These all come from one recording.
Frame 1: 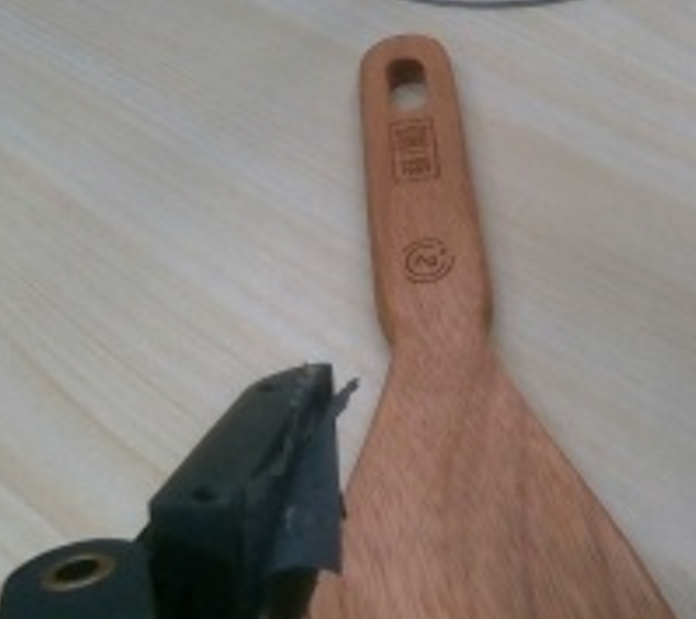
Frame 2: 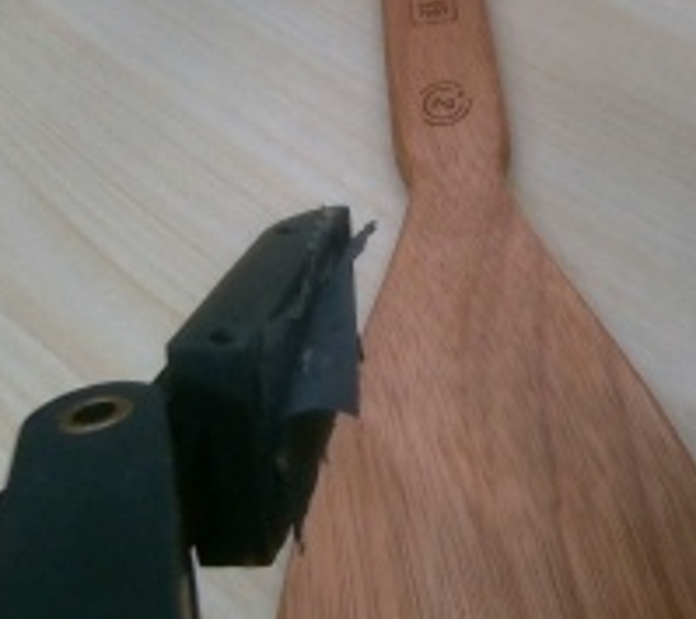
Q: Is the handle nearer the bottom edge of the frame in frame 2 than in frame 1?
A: no
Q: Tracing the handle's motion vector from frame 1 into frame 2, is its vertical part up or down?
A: up
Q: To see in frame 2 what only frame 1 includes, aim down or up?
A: up
